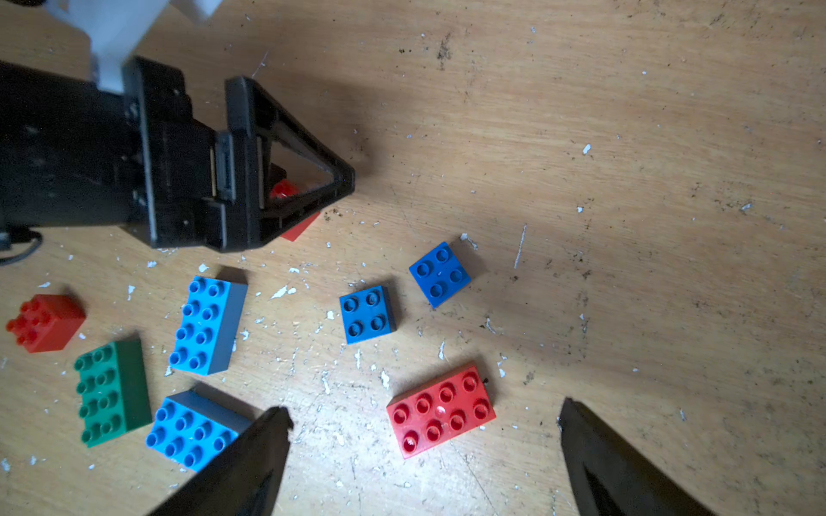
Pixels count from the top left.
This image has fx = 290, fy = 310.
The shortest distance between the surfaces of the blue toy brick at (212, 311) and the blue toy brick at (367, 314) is 8.4 centimetres.
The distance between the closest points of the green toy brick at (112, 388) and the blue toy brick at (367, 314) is 16.7 centimetres.
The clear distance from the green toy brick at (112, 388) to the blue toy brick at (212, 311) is 3.9 centimetres.
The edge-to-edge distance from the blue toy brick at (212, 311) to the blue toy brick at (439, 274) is 13.1 centimetres.
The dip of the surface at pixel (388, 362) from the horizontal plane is 0 degrees.
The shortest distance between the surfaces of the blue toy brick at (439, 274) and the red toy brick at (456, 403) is 3.8 centimetres.
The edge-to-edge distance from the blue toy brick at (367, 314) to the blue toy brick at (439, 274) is 2.1 centimetres.
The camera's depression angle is 77 degrees.
